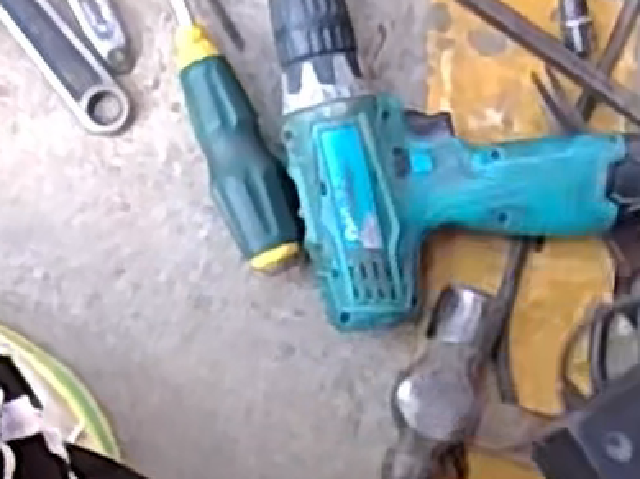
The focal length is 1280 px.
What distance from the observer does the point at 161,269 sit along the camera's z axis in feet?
2.166

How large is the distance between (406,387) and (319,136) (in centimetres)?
13.4

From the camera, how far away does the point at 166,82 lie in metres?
0.668

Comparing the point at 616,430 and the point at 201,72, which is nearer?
the point at 616,430

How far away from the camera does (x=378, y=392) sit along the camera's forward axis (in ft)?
2.214

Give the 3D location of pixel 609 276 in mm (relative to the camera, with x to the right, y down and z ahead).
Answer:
(157, 20, 688)

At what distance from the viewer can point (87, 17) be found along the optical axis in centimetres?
66.0

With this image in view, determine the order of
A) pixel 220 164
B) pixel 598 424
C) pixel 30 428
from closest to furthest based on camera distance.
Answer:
pixel 30 428 → pixel 598 424 → pixel 220 164

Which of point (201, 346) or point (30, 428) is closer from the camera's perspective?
point (30, 428)

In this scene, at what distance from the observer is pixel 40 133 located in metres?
0.656

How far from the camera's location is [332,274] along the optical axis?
2.081 ft

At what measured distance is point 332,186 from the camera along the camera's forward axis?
0.630 metres

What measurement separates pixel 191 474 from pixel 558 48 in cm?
29.9

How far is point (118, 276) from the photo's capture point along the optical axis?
65.6 centimetres

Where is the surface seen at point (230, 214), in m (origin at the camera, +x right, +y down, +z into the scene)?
(-0.045, -0.013, 0.647)

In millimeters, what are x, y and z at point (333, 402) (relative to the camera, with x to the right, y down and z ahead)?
(7, 86, 671)

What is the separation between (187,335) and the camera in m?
0.659

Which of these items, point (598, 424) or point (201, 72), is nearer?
point (598, 424)

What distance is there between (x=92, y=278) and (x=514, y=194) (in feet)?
0.716

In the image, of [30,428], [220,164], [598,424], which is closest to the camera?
[30,428]

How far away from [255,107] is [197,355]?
131mm

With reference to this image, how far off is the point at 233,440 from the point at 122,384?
0.212 ft

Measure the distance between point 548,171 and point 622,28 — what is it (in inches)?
4.62
